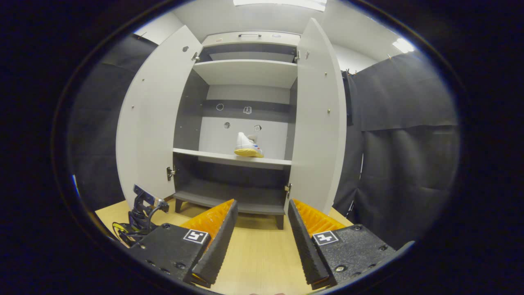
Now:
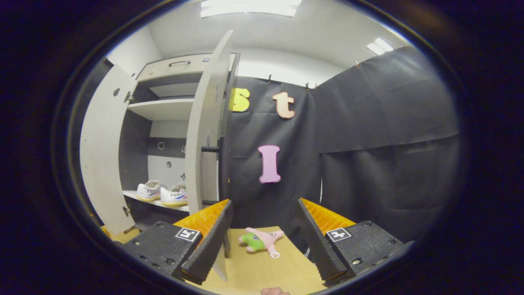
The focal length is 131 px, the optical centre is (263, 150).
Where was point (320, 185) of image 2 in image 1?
[361, 161]
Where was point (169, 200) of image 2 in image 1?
[248, 145]
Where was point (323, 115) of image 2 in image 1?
[364, 97]
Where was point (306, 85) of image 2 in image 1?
[347, 70]
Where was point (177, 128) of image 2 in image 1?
[238, 92]
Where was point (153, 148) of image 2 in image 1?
[209, 109]
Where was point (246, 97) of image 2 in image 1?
hidden
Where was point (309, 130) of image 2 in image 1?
[353, 110]
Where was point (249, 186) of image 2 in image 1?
hidden
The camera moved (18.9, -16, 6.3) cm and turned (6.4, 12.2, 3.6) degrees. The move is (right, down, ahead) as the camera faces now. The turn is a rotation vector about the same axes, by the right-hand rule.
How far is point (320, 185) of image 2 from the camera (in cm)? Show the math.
In image 1: (361, 161)
Lens distortion: too large to triangulate
Depth ≈ 104.7 cm
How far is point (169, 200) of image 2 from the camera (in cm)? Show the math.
In image 1: (248, 145)
Lens distortion: too large to triangulate
Depth ≈ 33.2 cm
